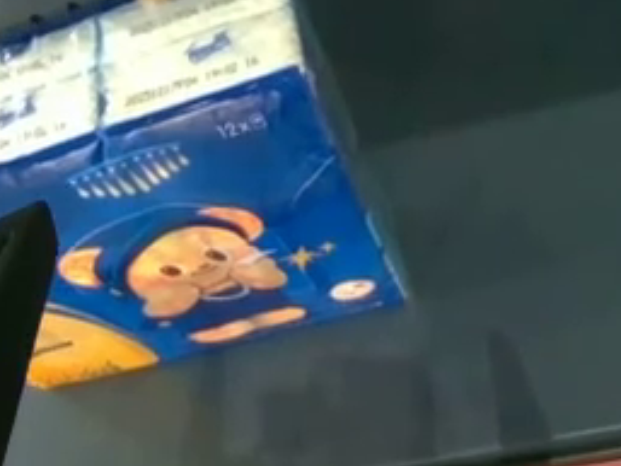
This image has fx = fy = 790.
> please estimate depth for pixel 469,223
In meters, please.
0.319 meters
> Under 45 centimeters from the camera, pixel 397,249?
yes
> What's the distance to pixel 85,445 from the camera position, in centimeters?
31.1 centimeters
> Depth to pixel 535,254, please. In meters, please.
0.307 meters
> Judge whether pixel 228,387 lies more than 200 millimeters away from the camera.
yes
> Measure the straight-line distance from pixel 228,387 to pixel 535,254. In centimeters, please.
13.0 centimeters
